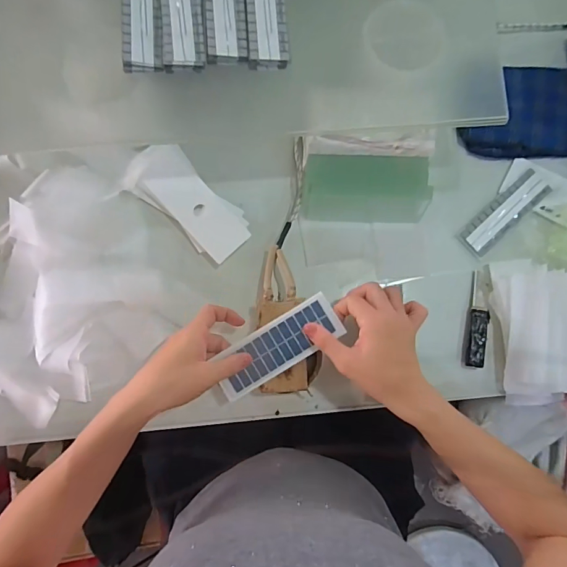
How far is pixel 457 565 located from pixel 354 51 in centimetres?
140.1

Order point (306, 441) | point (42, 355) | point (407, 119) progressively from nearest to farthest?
point (42, 355) < point (407, 119) < point (306, 441)

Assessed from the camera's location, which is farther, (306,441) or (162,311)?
(306,441)

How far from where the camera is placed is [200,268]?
0.483 m

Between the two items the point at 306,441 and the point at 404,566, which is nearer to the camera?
the point at 404,566

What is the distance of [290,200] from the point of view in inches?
19.92

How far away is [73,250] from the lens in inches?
17.12

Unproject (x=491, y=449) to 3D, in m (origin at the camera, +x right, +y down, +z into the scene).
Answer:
(0.199, 0.161, 0.377)

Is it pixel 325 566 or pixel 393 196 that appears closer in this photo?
pixel 325 566

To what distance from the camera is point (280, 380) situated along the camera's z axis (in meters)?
0.430

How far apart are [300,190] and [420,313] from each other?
20.2cm

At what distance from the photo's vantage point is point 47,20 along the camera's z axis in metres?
0.444

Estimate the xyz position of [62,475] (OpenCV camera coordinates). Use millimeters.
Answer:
(-193, 169, 330)

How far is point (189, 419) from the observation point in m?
0.459

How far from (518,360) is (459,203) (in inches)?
8.02

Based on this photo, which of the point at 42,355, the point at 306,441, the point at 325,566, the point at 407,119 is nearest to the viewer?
the point at 325,566

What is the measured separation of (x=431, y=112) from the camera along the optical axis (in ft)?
1.507

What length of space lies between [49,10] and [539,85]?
0.583 meters

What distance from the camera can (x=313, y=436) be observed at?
580 mm

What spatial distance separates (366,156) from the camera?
476mm

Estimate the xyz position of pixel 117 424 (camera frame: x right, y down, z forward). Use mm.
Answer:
(-149, 127, 343)

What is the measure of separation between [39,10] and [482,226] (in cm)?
55.4

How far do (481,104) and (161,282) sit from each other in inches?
15.81
